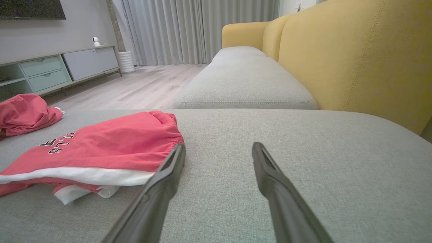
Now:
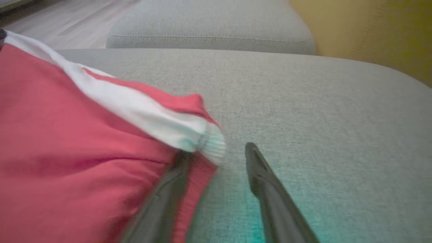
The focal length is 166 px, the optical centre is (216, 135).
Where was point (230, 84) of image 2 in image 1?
[261, 124]
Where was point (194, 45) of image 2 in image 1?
[231, 106]
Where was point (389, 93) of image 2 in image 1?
[358, 127]
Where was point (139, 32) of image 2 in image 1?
[196, 100]
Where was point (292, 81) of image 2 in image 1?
[296, 122]
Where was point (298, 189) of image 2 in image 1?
[299, 161]
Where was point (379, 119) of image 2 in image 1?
[347, 138]
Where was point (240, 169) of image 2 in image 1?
[272, 154]
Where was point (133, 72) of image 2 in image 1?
[209, 119]
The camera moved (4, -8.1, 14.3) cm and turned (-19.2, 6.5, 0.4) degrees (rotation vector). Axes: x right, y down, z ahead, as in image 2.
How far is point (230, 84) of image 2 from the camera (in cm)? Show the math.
Match in image 1: (261, 124)
Lens distortion: small
With the camera's turn undone = (261, 124) rotated by (19.2, -6.5, -0.4) degrees = (244, 65)
Parallax in y = 65 - 84 = -19 px
Pixels from centre = 65 - 135 = -70 px
Depth = (focal length * move down - pixels from centre * move ahead) / parallax = (166 * (-8.1) - (-70) * 14.3) / (-19) = (-1344.6 - (-1001)) / (-19) = -343.6 / (-19) = 18.1 cm
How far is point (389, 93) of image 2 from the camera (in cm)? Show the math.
Match in image 1: (358, 127)
Lens distortion: too large to triangulate
Depth ~ 19.2 cm
